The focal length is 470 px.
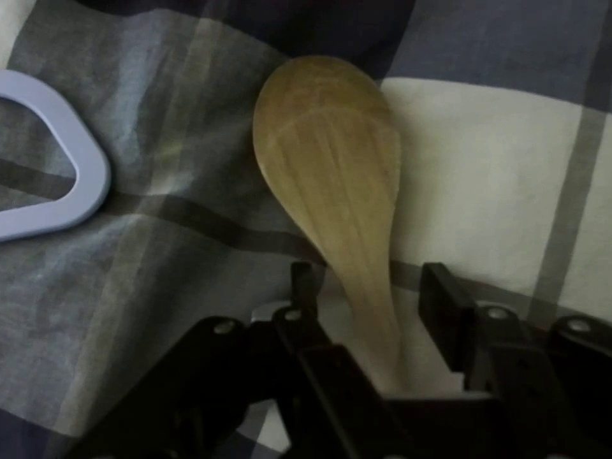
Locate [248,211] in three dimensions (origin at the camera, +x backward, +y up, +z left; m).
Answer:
(-0.179, 0.007, 0.022)

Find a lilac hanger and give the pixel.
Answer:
(94, 171)

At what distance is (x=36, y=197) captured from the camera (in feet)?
0.55

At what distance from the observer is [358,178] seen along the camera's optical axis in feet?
0.56

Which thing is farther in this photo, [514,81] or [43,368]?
[514,81]

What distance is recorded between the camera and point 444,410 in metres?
0.09

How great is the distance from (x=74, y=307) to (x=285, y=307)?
0.07 m

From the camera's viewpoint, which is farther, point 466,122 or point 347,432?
point 466,122

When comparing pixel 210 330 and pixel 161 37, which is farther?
pixel 161 37

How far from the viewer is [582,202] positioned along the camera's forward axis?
17.3cm

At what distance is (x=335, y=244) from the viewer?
16.8 cm

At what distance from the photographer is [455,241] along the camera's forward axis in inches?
6.80

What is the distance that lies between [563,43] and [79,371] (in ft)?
0.70

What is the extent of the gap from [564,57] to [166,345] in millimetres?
184

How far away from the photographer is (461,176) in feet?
0.58

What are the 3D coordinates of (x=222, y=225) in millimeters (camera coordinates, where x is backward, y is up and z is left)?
(-174, 2, 31)

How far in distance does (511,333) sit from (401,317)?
5.5 cm

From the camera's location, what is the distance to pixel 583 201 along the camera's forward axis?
0.17 metres
